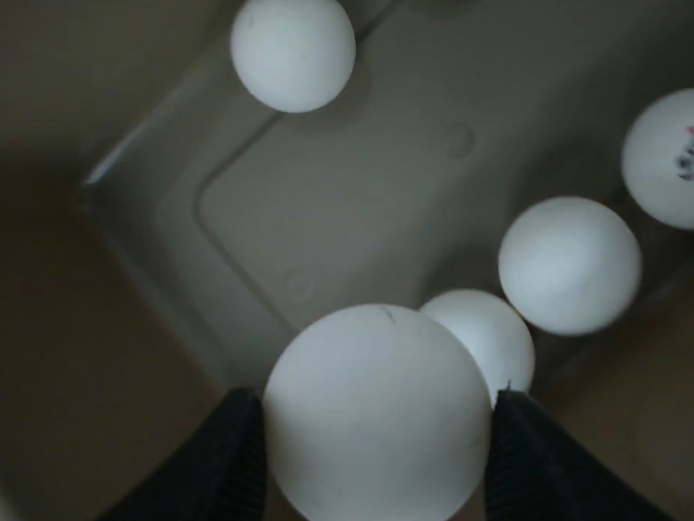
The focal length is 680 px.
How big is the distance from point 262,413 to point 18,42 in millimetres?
142

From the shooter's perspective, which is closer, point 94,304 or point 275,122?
point 94,304

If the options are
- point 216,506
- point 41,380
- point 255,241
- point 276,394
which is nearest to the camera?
point 216,506

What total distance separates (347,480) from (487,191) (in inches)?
5.92

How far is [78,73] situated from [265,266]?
0.09 metres

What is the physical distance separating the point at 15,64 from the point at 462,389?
0.535 ft

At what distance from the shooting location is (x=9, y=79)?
202 millimetres

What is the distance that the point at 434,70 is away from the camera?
0.788 feet

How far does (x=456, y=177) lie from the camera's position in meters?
0.24

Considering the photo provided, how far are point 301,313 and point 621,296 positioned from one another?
0.354 feet

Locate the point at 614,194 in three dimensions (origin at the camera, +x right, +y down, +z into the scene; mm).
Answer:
(88, -22, 225)

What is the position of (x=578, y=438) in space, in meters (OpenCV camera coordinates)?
(0.068, 0.052, 0.199)

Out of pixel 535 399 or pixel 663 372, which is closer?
pixel 663 372

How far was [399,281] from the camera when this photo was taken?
23.7cm

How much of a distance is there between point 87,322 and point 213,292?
47mm

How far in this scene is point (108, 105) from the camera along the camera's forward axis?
238 mm

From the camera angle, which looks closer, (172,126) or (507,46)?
(507,46)

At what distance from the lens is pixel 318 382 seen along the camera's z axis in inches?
4.21

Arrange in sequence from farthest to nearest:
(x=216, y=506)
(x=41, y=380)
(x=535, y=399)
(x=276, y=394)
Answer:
(x=535, y=399), (x=41, y=380), (x=276, y=394), (x=216, y=506)

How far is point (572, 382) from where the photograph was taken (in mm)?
221

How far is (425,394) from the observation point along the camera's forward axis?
10.5 cm

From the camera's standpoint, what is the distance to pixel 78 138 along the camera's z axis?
24.1 cm

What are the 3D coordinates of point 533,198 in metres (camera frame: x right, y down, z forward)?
(0.063, -0.021, 0.230)
